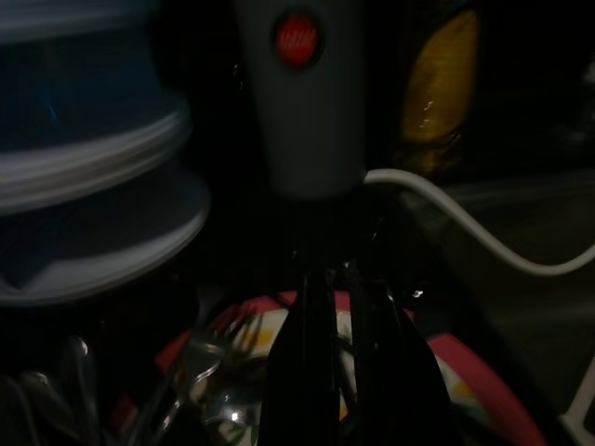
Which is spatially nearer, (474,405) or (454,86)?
(474,405)

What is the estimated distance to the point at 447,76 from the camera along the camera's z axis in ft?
1.408

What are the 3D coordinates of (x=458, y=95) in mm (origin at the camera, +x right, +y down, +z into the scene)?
(183, -144, 441)

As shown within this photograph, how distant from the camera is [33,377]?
0.225 m

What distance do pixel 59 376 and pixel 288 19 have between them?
303 millimetres

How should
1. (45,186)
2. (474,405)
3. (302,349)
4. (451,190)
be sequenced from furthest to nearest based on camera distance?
(451,190), (45,186), (474,405), (302,349)

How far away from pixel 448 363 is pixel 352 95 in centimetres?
25.1

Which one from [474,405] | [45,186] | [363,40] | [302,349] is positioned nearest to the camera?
[302,349]

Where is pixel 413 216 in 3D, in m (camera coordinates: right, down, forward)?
(0.124, -0.005, 0.421)

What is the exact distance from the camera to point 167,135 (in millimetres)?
316

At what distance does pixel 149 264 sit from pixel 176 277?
1.09 inches

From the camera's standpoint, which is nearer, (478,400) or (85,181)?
(478,400)

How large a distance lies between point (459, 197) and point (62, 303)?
1.362ft

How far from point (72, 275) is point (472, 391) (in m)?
0.309

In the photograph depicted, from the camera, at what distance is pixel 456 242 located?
1.438 feet

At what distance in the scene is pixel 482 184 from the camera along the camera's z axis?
1.497 ft

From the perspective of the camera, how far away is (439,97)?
1.449 ft

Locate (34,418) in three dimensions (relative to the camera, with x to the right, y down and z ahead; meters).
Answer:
(-0.146, 0.109, 0.210)

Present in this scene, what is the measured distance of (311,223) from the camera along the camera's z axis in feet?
1.265

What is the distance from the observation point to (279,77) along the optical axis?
0.345 m

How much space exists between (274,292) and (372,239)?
0.385 ft

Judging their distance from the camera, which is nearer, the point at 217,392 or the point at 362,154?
the point at 217,392

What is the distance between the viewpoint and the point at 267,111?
1.230ft
